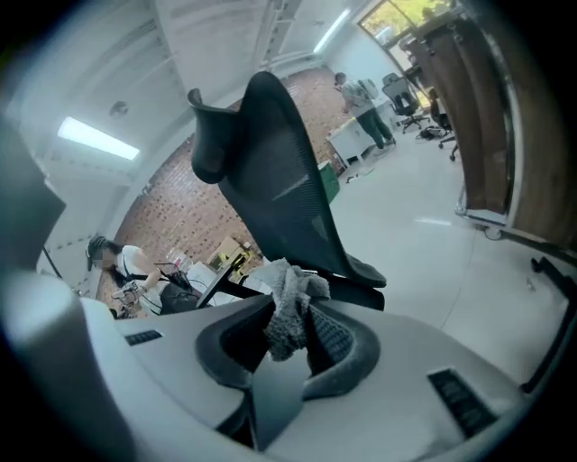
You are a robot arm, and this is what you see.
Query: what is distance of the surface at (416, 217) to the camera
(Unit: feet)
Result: 3.1 feet
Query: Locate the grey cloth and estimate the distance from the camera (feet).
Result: (286, 327), 0.3 feet
